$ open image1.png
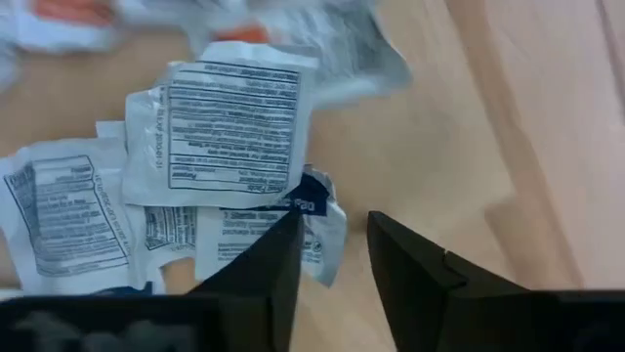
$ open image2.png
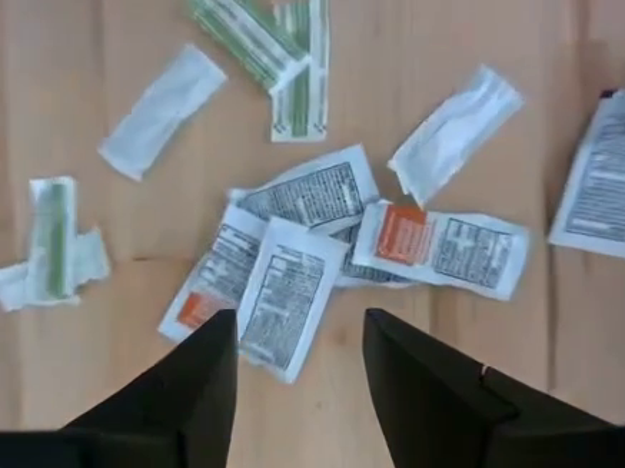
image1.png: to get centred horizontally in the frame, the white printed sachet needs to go right.
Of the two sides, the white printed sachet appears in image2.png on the right.
